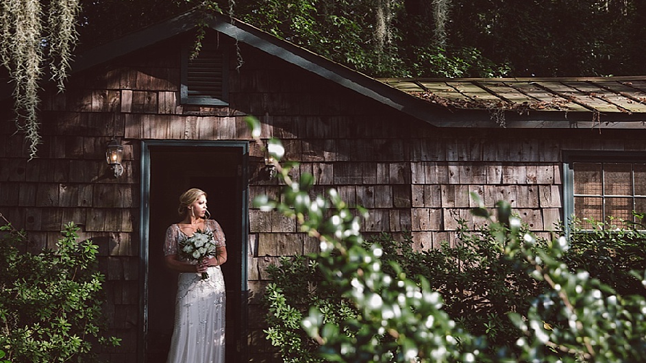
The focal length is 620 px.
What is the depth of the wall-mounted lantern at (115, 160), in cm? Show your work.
Endpoints: (114, 138), (114, 177)
Actual span ≈ 32.7 cm
Apparent span = 177 - 138 = 39 px
Depth = focal length * actual span / apparent span = 620 * 32.7 / 39 = 519.8 cm
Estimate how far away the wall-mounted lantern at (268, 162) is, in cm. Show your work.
Endpoints: (269, 139), (268, 180)
Actual span ≈ 35.7 cm
Apparent span = sqrt((269 - 268)^2 + (180 - 139)^2) = 41 px
Depth = focal length * actual span / apparent span = 620 * 35.7 / 41 = 539.9 cm
